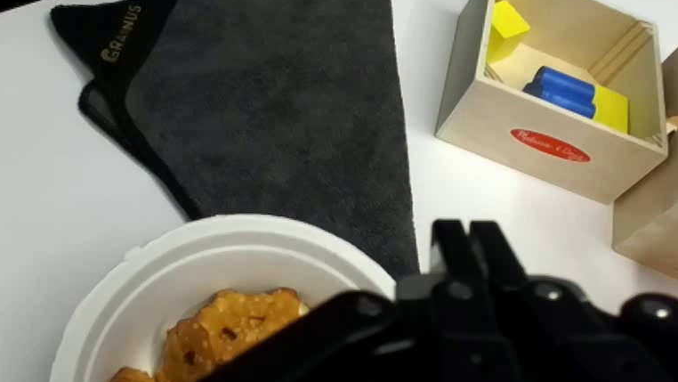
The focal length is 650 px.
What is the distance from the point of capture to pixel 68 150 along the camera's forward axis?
1.148 feet

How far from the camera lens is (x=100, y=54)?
1.240 ft

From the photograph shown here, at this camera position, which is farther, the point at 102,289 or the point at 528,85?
the point at 528,85

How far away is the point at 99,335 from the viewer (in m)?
0.254

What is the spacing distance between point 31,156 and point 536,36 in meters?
0.364

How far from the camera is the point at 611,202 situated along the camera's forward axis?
446mm

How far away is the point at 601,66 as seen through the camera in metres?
0.507

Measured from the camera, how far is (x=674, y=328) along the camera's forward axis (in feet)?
0.376

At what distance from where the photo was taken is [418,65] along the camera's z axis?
0.466 meters

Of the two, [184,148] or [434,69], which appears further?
[434,69]

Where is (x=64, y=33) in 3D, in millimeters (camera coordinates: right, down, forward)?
(-160, -92, 382)

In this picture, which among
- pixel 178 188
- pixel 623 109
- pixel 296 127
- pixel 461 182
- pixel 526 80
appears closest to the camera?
pixel 178 188

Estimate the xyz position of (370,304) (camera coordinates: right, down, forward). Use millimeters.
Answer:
(6, 21, 120)

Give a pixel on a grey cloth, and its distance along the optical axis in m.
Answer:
(294, 71), 0.413 m

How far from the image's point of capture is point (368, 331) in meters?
0.113

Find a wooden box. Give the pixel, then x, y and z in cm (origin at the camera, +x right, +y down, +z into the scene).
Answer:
(526, 151), at (12.2, -2.5, 42.3)

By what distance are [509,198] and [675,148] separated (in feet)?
0.344

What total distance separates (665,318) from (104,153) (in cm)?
30.6
